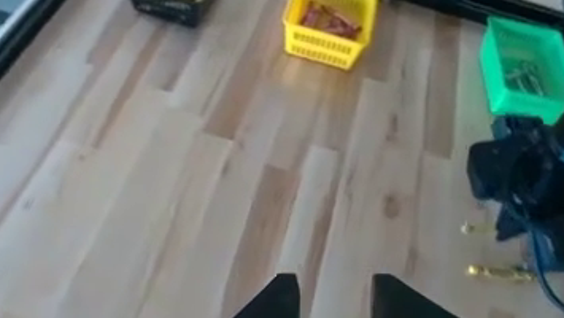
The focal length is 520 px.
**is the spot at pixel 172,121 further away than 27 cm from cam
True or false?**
true

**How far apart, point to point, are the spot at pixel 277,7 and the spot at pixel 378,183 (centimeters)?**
I'd say 32.4 cm.

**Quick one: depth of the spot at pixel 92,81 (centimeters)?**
The depth is 62.7 cm.

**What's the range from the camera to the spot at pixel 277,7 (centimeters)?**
Estimated at 77.2 cm.

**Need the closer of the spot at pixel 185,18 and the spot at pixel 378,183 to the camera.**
the spot at pixel 378,183

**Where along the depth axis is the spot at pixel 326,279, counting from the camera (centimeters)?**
Somewhere near 51.4 cm.

